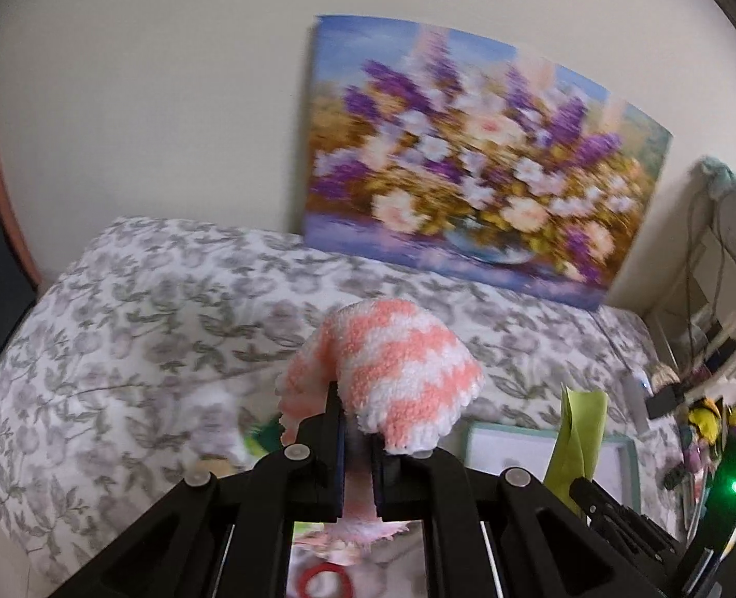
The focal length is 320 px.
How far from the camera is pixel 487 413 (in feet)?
1.197

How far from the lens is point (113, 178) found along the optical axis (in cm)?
52.9

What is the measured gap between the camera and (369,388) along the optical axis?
9.1 cm

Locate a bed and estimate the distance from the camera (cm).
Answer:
(135,315), 39.7 cm

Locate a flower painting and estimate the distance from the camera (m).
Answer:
[477,159], 0.415 m

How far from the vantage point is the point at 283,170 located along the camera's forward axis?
518mm

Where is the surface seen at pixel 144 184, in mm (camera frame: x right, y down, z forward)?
(-487, -259, 539)

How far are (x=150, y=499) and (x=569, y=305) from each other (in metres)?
0.720

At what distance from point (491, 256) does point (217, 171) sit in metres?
0.519

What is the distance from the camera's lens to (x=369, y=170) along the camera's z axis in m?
0.452

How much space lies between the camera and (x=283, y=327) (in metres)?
0.422

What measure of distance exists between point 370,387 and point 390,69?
1.422 ft

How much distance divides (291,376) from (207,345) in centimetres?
31.5

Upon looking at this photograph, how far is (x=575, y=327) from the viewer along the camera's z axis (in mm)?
489

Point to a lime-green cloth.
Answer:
(578, 437)

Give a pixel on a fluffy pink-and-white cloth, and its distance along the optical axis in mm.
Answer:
(395,373), 94 mm

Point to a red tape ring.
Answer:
(328,587)

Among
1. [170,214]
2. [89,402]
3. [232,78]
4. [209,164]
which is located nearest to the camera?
[89,402]

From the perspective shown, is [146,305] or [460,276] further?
[460,276]

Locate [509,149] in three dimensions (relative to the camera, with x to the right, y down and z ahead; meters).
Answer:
(0.208, -0.218, 0.395)

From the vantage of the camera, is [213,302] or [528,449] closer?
[528,449]

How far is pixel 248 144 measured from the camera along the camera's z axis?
0.487 metres
